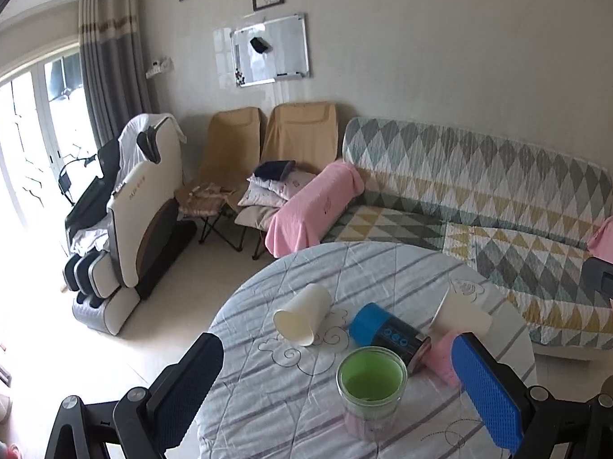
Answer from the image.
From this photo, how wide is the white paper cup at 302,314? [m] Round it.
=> Approx. 0.06 meters.
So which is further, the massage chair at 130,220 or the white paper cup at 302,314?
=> The massage chair.
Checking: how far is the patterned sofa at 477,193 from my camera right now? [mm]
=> Approx. 1223 millimeters.
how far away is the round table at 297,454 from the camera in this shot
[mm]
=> Approx. 283 millimeters.
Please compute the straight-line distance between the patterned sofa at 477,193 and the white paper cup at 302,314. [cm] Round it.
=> Approx. 119 centimeters.
